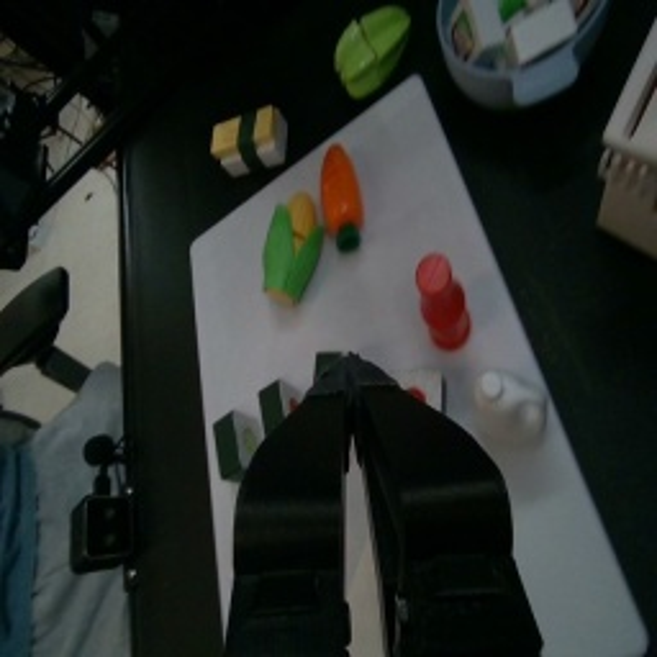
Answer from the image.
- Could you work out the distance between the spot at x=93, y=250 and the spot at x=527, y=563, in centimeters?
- 209.5 centimeters.
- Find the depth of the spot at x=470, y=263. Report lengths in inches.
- 13.7 inches.
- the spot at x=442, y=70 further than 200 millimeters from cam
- Yes.
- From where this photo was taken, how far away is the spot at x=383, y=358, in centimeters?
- 35.1 centimeters.
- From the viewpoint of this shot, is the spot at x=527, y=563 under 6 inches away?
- No.
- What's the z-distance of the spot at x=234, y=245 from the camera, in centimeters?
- 48.6 centimeters.
